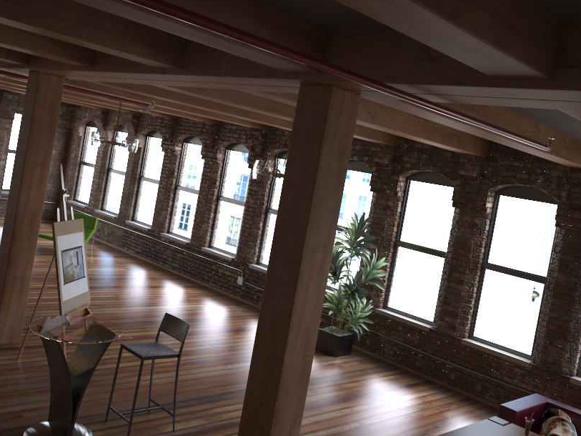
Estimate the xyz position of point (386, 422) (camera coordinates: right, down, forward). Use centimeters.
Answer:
(104, 221, 693)

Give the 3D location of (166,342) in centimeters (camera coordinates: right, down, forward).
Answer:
(-162, 162, 841)

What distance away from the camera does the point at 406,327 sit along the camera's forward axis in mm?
9075

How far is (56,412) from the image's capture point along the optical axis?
5.40 meters

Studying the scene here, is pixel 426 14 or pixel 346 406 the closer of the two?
pixel 426 14

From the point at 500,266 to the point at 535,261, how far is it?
482 mm

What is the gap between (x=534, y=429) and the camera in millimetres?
6505

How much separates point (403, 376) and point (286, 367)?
16.4 feet

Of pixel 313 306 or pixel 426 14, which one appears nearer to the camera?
pixel 426 14

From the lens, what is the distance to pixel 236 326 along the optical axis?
386 inches

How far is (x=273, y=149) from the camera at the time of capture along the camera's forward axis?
11258 mm

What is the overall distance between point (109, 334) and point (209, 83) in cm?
221

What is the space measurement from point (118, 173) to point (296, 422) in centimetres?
1207

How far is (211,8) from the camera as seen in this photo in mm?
3217

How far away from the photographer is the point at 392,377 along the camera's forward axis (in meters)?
8.58

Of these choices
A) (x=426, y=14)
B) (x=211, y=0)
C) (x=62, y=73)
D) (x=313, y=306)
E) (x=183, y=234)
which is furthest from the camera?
(x=183, y=234)

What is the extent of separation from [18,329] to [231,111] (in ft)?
12.8

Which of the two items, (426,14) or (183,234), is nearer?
(426,14)

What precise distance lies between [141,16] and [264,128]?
8288 millimetres

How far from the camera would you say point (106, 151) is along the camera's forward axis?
15.6m

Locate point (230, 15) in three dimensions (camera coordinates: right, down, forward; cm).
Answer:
(-32, -107, 330)

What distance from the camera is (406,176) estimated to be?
9381 mm

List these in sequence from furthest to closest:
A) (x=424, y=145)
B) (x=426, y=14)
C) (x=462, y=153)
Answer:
1. (x=424, y=145)
2. (x=462, y=153)
3. (x=426, y=14)
